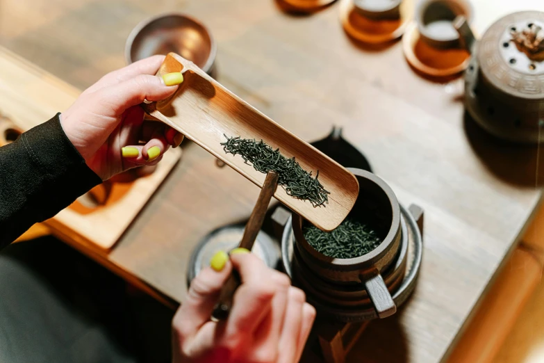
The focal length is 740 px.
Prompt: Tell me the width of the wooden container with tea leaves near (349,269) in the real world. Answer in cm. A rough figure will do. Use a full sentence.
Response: The wooden container with tea leaves near (349,269) measures 11 cm across.

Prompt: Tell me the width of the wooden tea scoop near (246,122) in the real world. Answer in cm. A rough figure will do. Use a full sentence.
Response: The wooden tea scoop near (246,122) measures 5 cm across.

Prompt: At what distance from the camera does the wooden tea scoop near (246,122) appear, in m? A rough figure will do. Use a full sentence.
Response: The camera is separated from the wooden tea scoop near (246,122) by 0.60 m.

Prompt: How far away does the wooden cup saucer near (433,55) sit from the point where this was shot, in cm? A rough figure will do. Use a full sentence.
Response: In this image, the depth of the wooden cup saucer near (433,55) is roughly 74 cm.

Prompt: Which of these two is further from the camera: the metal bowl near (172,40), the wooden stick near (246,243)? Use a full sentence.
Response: Measured from the camera, the farther of the metal bowl near (172,40) and the wooden stick near (246,243) is the metal bowl.

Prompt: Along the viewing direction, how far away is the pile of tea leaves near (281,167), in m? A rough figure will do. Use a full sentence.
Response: The pile of tea leaves near (281,167) lies at roughly 0.58 m from the camera.

